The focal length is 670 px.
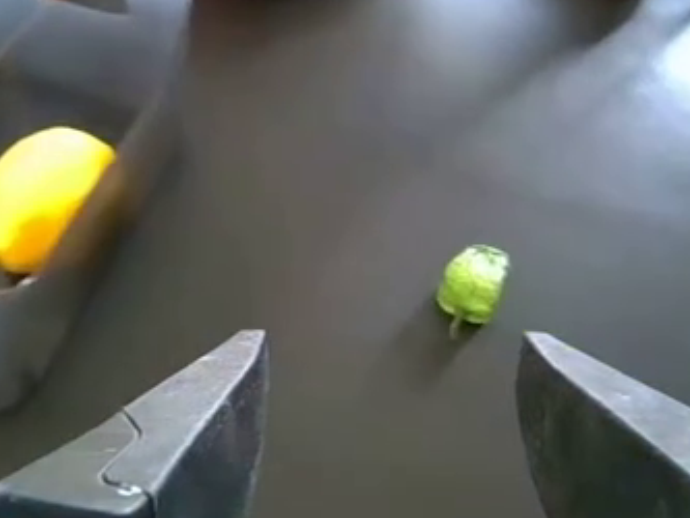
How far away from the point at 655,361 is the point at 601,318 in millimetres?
30

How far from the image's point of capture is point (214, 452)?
0.078 metres

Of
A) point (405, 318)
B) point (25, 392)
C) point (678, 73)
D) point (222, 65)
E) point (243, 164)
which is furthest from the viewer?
point (678, 73)

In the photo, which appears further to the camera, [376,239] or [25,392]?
[376,239]

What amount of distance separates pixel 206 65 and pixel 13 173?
0.147 m

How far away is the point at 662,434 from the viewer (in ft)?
0.234

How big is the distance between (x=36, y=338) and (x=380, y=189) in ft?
0.583

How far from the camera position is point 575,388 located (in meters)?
0.084

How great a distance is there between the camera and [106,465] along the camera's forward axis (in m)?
0.063

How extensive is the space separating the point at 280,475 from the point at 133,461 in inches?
8.11

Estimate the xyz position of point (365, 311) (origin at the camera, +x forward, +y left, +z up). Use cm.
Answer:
(30.4, -0.9, -2.4)

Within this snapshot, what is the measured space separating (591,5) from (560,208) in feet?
0.615

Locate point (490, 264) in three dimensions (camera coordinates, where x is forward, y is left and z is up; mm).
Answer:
(306, -65, -2)

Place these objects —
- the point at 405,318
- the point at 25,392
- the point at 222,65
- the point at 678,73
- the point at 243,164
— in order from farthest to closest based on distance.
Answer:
the point at 678,73, the point at 222,65, the point at 243,164, the point at 405,318, the point at 25,392

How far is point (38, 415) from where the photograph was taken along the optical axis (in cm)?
26.1

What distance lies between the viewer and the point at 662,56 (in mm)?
431

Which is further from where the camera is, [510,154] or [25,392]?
[510,154]

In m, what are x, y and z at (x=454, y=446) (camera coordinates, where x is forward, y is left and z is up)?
(0.274, -0.044, -0.076)

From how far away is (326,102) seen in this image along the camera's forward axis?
0.375 metres

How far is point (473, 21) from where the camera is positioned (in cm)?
43.1

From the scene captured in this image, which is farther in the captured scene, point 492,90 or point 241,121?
point 492,90

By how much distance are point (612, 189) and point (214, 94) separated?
8.76 inches

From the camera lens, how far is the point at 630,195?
0.361 meters
